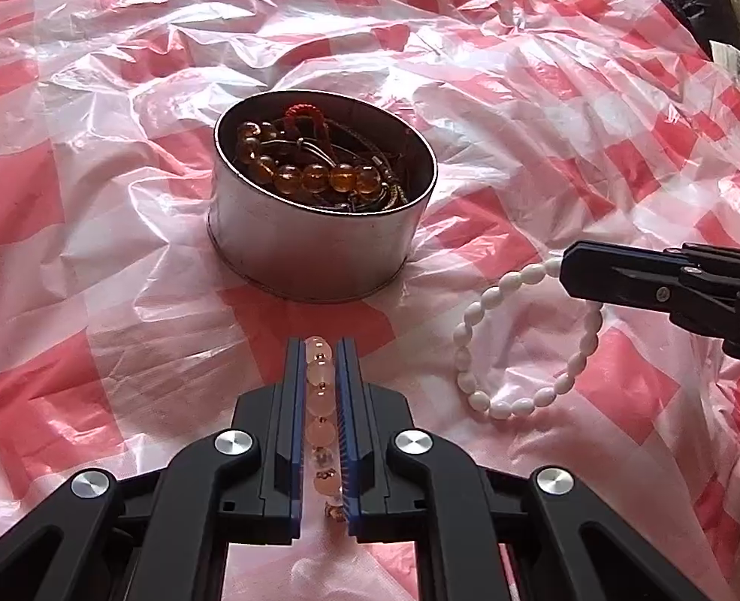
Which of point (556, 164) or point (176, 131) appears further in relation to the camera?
point (556, 164)

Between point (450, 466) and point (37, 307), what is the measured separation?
16.4 centimetres

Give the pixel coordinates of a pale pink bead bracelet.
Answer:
(317, 394)

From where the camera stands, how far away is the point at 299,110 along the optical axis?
0.197 metres

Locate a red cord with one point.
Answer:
(297, 110)

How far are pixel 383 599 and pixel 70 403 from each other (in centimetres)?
12.5

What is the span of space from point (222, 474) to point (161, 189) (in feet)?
0.545

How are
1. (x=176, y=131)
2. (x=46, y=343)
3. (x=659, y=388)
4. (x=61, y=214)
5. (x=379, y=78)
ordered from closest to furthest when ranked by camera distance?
1. (x=46, y=343)
2. (x=61, y=214)
3. (x=659, y=388)
4. (x=176, y=131)
5. (x=379, y=78)

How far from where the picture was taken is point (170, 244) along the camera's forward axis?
18.0 centimetres

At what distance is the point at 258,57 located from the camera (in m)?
0.292

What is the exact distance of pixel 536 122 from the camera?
0.307 m

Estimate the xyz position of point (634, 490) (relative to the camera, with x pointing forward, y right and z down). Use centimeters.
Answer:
(16.0, 11.2, 8.3)

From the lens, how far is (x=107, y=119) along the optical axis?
0.202 meters

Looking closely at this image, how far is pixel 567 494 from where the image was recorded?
0.071m

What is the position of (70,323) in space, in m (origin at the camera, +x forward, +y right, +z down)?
(0.152, -0.114, 0.012)

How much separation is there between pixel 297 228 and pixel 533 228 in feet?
0.532

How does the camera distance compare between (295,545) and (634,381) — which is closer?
(295,545)

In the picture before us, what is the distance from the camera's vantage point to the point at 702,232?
295 millimetres

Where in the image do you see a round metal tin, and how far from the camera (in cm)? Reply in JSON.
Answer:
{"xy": [317, 242], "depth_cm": 16.8}

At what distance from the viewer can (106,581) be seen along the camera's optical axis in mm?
54
